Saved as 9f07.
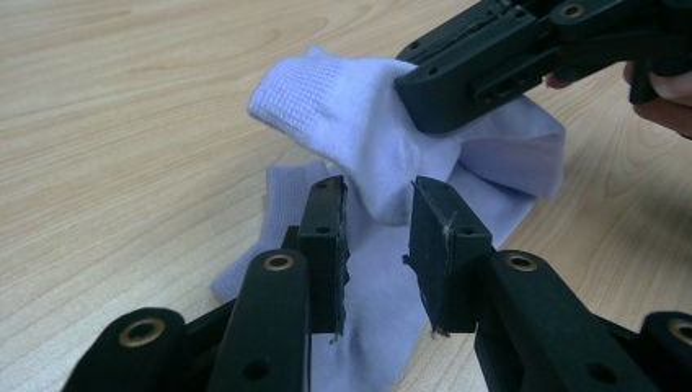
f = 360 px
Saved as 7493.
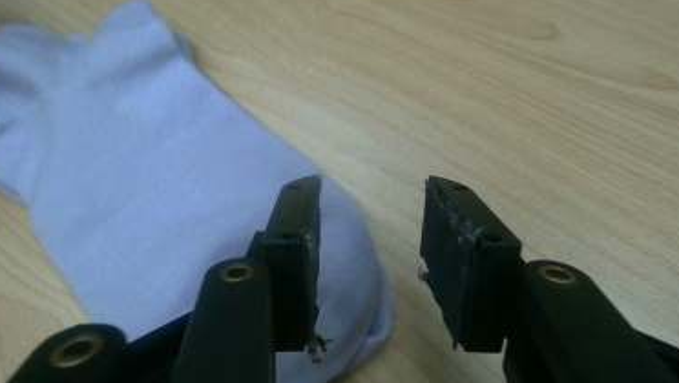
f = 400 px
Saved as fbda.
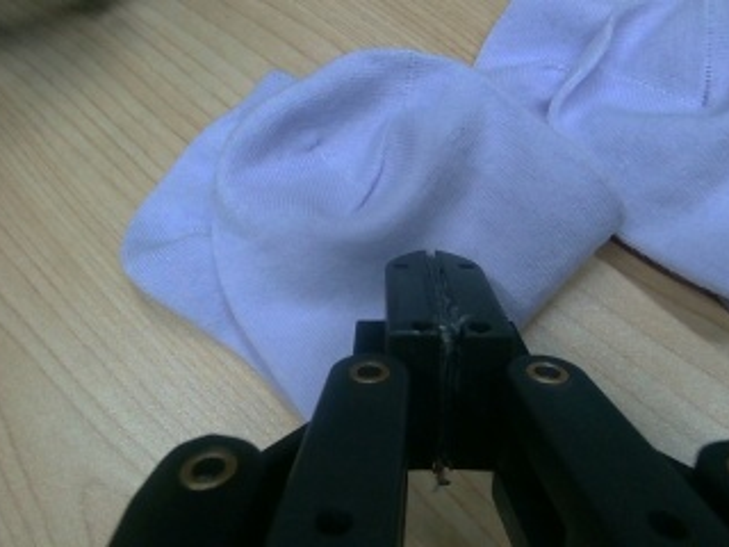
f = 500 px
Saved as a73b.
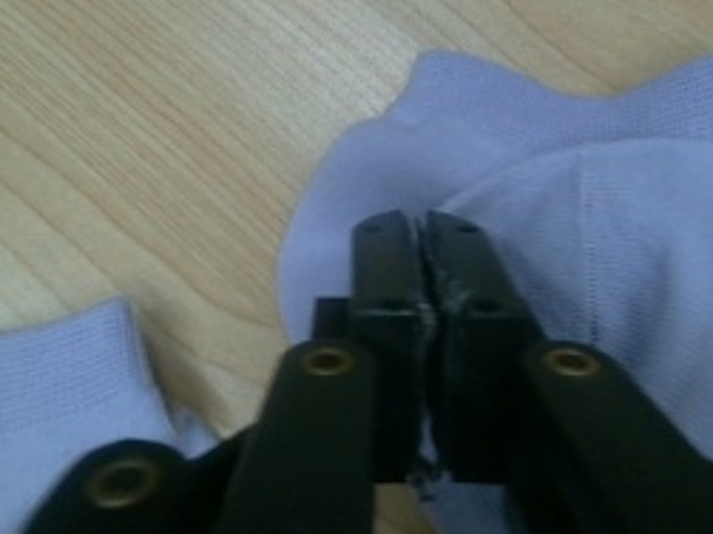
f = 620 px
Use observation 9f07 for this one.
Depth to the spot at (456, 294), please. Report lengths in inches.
2.8
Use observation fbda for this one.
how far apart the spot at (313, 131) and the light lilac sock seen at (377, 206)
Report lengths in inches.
1.1
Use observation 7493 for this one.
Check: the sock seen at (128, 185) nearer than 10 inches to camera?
Yep
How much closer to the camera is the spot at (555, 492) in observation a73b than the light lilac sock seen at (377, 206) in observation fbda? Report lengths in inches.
1.3
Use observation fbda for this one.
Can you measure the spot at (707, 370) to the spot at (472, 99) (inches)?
3.0
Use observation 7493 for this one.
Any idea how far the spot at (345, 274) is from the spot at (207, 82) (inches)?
4.0
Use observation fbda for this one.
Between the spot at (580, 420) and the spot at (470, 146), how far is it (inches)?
2.2
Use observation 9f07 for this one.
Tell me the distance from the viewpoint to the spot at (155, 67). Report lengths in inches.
7.9
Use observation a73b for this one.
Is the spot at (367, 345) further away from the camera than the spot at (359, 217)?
Nope
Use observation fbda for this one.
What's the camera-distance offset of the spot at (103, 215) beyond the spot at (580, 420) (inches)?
3.2
